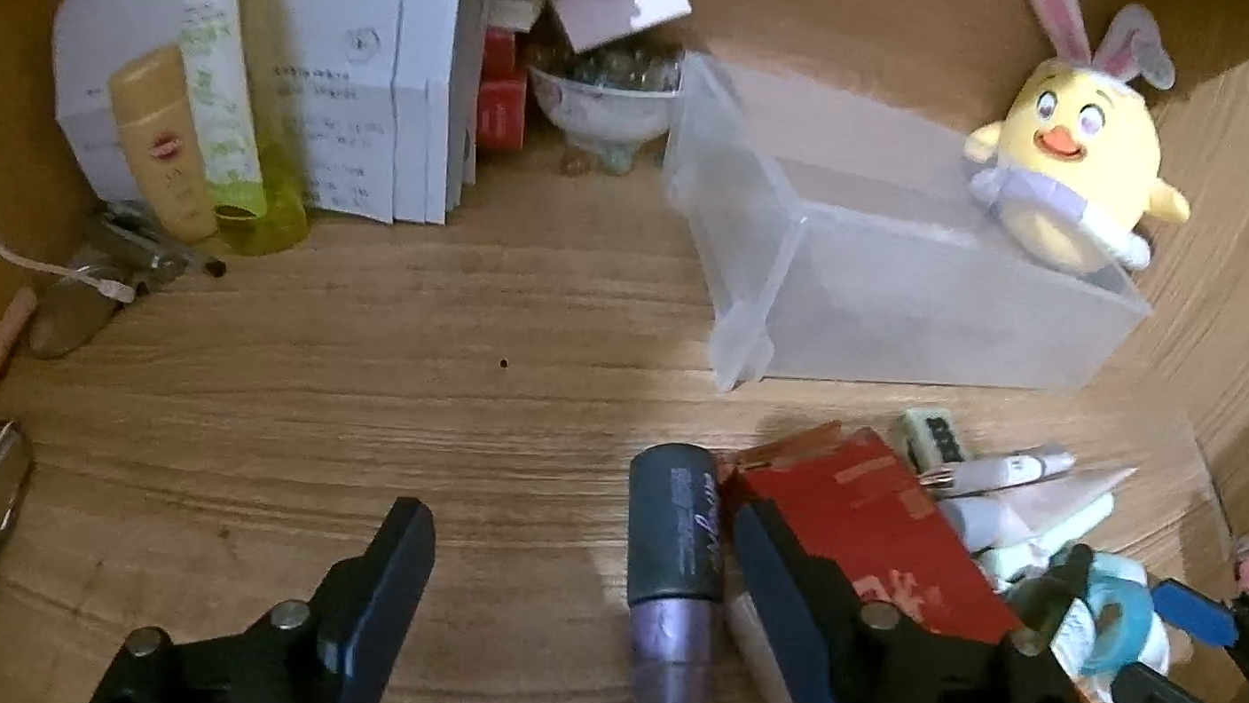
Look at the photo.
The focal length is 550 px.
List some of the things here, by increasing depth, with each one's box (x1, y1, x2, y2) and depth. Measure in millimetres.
- clear plastic bin: [665, 55, 1150, 390], 146 mm
- white marker pen: [919, 446, 1075, 498], 152 mm
- yellow lotion bottle: [107, 44, 217, 243], 167 mm
- red box: [481, 27, 520, 80], 243 mm
- red box: [476, 71, 528, 151], 260 mm
- white bowl: [530, 67, 678, 146], 276 mm

